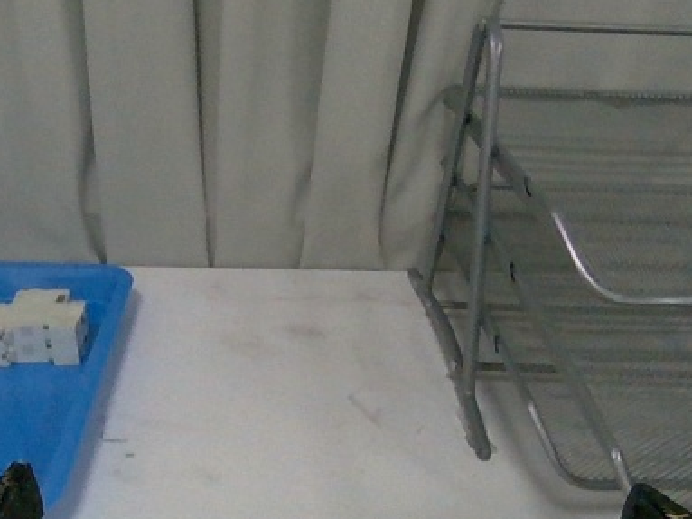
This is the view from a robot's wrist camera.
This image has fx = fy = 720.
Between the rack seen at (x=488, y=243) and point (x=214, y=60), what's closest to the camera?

The rack seen at (x=488, y=243)

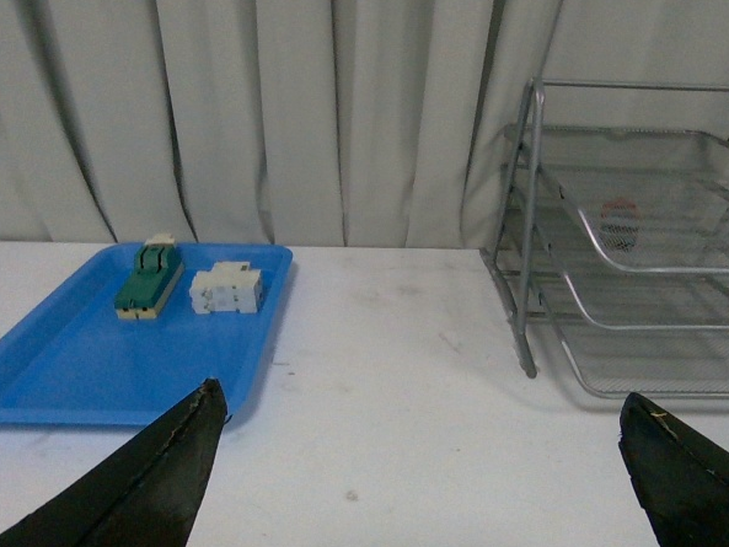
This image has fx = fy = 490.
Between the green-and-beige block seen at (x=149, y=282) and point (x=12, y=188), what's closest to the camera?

The green-and-beige block seen at (x=149, y=282)

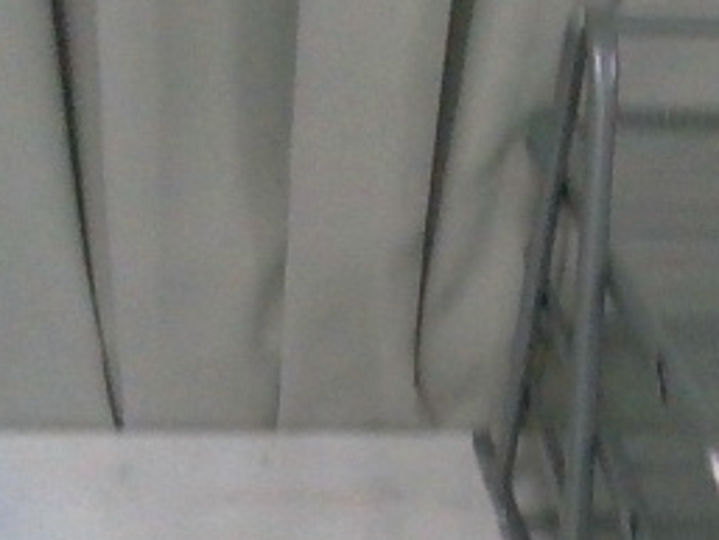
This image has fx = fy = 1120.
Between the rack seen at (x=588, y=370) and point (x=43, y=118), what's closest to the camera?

The rack seen at (x=588, y=370)

